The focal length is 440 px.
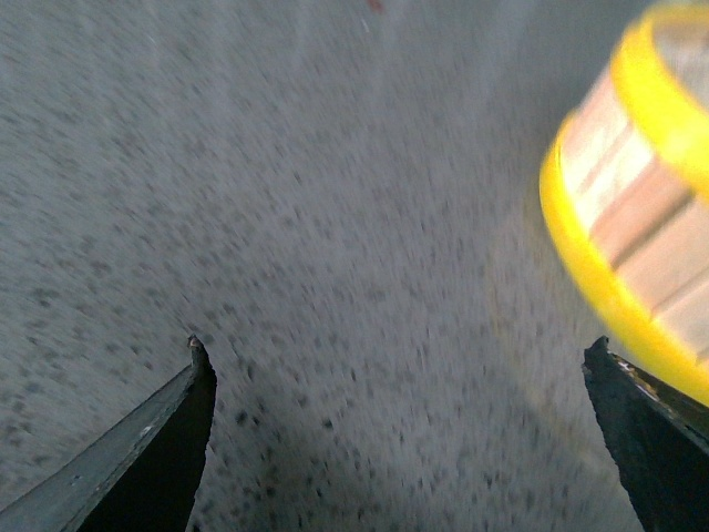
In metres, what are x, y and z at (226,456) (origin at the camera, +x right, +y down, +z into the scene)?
(-0.033, 0.047, 0.114)

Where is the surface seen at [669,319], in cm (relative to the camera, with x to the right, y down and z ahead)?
(10.8, 1.6, 15.0)

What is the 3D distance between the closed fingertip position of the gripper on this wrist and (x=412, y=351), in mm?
43

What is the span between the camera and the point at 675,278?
14.6 cm

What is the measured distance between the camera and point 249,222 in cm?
16.1

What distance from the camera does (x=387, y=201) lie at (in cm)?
18.5

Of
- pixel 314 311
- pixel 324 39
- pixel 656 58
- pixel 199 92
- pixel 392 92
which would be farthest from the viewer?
pixel 324 39

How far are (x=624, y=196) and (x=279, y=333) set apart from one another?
0.436 ft

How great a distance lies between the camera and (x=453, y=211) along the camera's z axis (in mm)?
191

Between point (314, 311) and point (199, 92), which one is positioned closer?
point (314, 311)

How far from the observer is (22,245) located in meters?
0.135

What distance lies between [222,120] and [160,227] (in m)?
0.069

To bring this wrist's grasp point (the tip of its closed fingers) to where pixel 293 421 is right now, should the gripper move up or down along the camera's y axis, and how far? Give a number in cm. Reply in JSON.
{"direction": "down", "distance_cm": 2.0}

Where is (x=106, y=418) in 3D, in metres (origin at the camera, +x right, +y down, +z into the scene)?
(-0.063, 0.037, 0.112)

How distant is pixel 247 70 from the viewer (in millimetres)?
225

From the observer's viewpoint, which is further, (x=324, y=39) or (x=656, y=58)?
(x=324, y=39)

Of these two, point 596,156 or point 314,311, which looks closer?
point 314,311

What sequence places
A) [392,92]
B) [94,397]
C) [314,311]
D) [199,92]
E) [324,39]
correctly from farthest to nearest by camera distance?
[324,39] > [392,92] > [199,92] > [314,311] > [94,397]

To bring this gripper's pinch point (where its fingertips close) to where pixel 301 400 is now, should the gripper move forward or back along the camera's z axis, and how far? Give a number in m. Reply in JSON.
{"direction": "forward", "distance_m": 0.024}

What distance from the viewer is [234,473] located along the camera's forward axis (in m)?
0.112

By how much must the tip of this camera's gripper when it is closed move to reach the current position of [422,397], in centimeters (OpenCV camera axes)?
(1.2, 1.7, 3.3)

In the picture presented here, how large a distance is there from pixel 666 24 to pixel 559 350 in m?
0.158

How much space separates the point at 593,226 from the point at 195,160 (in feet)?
0.525

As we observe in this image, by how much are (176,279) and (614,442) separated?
12.4 centimetres

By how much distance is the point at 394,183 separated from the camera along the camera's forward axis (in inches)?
7.61

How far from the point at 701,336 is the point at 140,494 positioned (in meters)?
0.165

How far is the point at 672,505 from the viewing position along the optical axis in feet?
0.247
